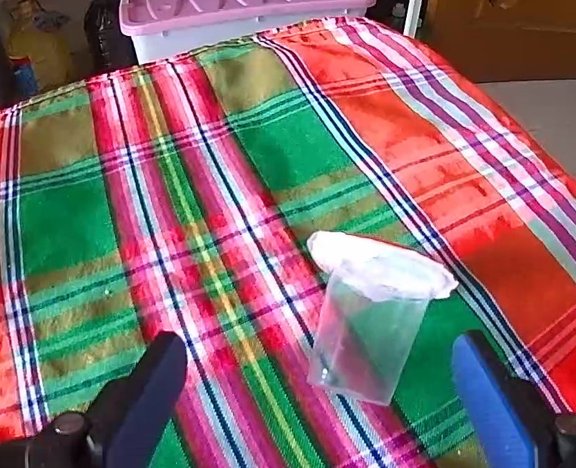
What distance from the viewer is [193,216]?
0.170 m

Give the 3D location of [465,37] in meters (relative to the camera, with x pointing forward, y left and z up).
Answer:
(1.009, -0.484, 0.542)

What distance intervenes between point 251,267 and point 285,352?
35mm

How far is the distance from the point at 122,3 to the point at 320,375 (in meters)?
0.906

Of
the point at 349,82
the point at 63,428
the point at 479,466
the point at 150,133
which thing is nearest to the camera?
the point at 63,428

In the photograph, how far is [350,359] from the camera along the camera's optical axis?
127mm

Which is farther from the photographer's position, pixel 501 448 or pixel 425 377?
pixel 425 377

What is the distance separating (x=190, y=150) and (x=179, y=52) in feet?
2.225

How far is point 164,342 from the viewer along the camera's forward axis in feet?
0.350

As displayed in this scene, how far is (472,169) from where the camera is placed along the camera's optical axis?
186 millimetres

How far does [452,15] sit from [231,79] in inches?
38.87

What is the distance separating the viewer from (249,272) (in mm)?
154

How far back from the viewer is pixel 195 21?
71.9 cm

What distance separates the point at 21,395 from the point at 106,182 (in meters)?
0.099

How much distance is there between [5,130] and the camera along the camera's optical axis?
0.189m

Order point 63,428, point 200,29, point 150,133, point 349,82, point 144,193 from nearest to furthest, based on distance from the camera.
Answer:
point 63,428, point 144,193, point 150,133, point 349,82, point 200,29

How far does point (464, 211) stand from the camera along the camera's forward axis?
0.557ft

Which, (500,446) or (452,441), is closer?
(500,446)

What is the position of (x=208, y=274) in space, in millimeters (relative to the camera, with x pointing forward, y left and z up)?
(155, 29, -15)

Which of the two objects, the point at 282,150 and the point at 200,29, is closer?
the point at 282,150

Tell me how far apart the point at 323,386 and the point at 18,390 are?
10.6 cm

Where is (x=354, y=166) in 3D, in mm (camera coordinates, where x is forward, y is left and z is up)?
(186, -30, 30)

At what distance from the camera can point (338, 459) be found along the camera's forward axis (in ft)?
0.374
